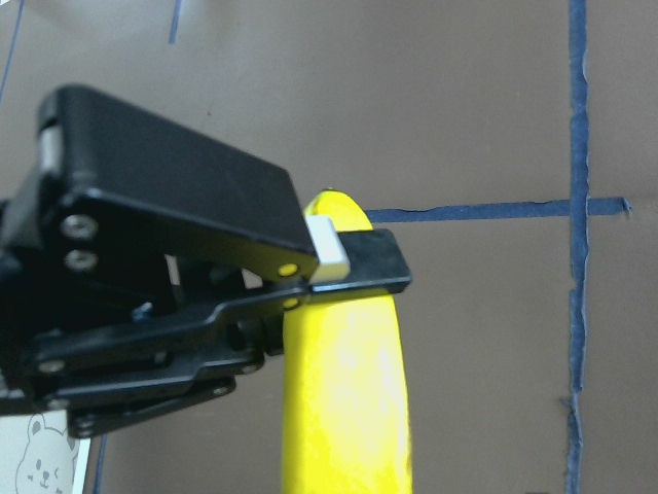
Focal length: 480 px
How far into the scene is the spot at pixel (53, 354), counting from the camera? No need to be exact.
101 millimeters

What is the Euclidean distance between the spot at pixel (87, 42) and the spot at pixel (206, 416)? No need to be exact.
465 millimeters

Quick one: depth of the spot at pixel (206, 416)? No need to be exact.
377 millimeters

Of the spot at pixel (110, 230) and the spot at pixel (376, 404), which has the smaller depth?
the spot at pixel (110, 230)

